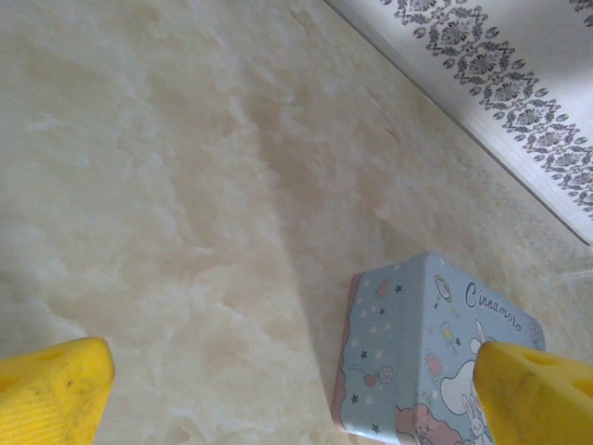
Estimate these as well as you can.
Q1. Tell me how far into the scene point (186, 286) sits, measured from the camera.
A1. roughly 9.0 in

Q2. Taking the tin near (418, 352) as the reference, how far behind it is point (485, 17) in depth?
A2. roughly 7.3 in

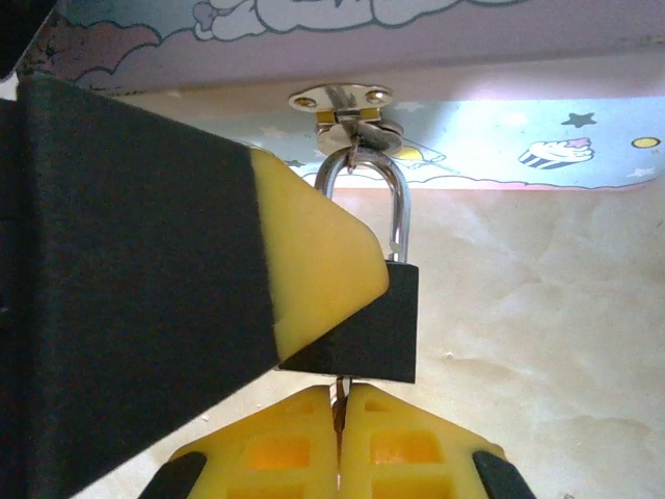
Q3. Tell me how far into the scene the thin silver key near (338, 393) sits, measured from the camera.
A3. roughly 3.4 in

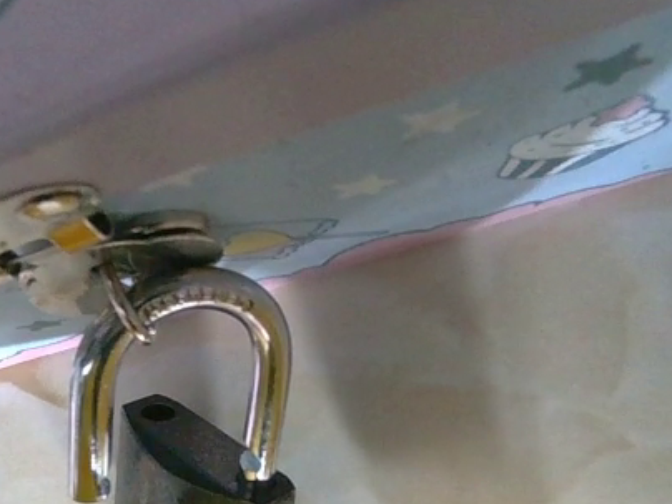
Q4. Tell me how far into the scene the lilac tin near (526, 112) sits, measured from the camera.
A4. roughly 2.3 in

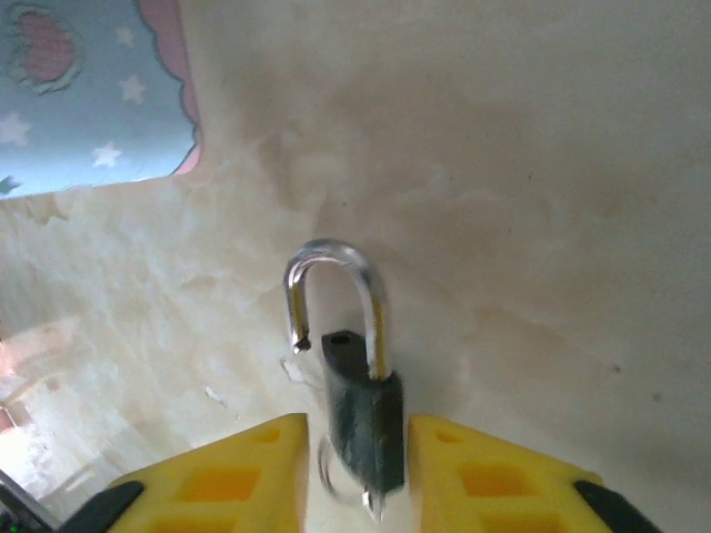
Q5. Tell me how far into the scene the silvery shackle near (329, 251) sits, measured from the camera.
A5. roughly 4.1 in

